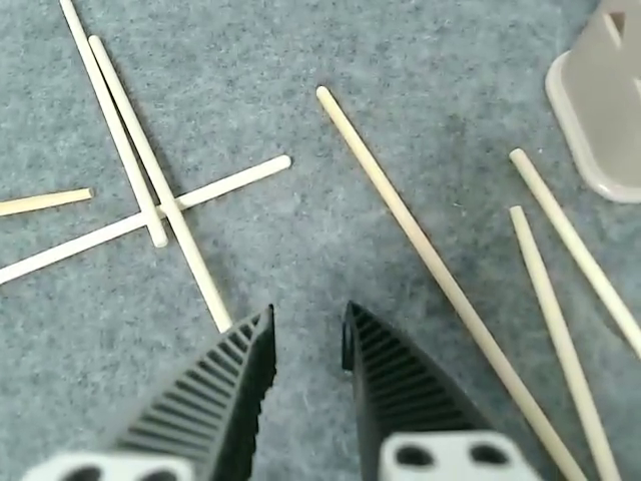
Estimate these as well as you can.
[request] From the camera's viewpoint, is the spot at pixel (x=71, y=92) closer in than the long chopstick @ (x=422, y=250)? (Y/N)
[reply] N
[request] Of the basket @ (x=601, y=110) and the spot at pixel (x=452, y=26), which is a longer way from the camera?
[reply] It would be the spot at pixel (x=452, y=26).
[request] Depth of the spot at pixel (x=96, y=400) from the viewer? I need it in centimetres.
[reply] The camera is 17.1 centimetres from the spot at pixel (x=96, y=400).
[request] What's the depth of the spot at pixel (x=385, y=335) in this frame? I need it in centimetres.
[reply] Depth: 11.4 centimetres.
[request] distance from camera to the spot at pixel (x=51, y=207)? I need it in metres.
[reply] Approximately 0.196 metres.
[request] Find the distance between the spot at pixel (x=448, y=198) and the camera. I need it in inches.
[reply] I'd estimate 7.1 inches.
